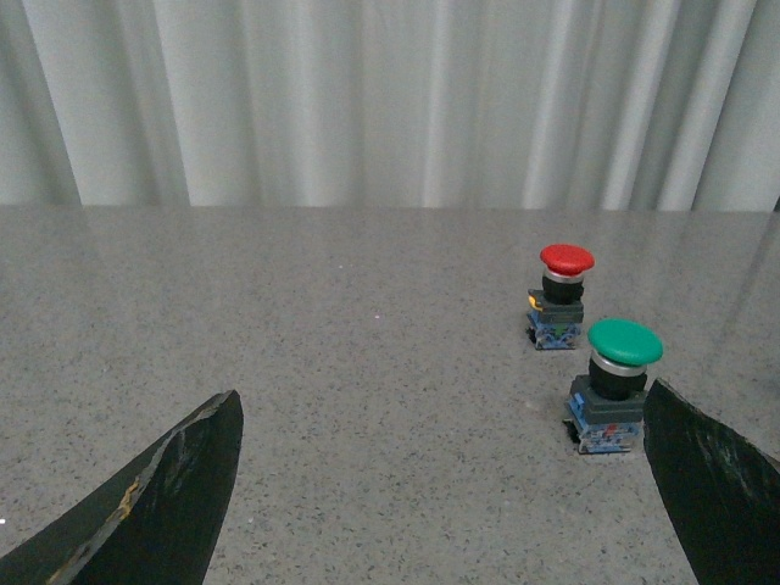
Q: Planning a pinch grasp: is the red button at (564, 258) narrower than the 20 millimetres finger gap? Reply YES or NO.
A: NO
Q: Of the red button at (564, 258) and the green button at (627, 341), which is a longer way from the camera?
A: red button
